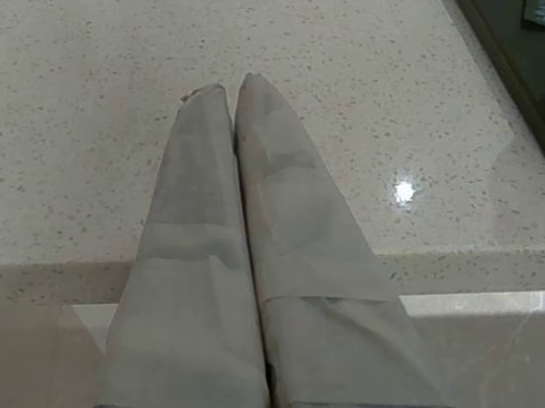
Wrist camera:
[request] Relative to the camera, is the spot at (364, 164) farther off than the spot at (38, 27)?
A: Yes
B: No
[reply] B
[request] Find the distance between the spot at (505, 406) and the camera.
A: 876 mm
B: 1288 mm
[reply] B
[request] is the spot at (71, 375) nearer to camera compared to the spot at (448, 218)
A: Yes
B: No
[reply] B
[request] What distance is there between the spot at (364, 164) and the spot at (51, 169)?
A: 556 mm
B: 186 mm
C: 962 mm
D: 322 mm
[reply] B
